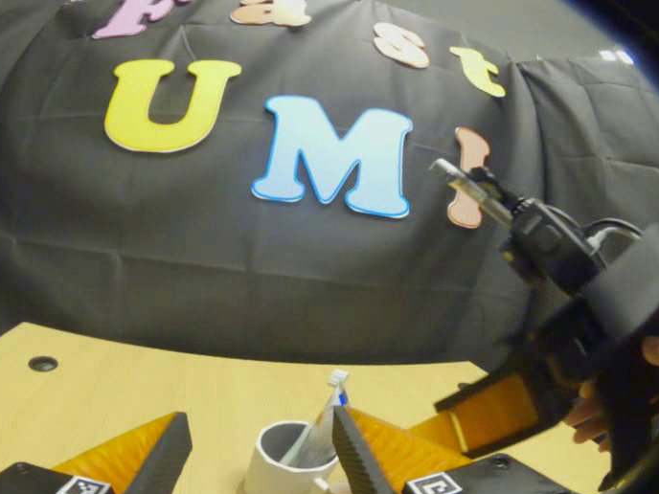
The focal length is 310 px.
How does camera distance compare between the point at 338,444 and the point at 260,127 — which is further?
the point at 260,127

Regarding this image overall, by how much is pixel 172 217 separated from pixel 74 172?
31.9cm

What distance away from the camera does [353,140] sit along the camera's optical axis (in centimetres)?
80.3

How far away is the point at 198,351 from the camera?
0.693 m

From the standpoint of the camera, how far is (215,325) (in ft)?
2.315

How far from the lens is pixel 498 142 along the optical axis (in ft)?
3.249

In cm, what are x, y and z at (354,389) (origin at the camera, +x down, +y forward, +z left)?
(33.8, 58.8, -6.8)

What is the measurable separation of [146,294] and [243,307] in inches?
9.98

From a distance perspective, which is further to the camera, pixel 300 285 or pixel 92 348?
pixel 300 285

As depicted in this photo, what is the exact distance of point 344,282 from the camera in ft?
2.667

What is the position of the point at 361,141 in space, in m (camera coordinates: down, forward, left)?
(-0.333, 0.810, -0.101)

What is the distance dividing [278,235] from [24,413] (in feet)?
2.264

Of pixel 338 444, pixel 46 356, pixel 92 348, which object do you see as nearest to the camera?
pixel 338 444

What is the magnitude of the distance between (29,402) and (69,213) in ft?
1.797

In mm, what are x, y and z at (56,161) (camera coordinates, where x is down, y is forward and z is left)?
(-291, 537, 691)

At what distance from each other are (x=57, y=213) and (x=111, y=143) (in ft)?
0.839

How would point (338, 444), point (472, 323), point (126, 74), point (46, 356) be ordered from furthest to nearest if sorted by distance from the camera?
point (472, 323)
point (126, 74)
point (46, 356)
point (338, 444)

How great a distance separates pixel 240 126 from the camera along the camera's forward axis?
27.81 inches

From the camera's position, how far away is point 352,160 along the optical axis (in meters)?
0.805

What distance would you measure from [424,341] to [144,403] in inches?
32.59

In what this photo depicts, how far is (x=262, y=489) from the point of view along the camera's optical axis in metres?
0.217

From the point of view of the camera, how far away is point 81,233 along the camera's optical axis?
58.2 cm
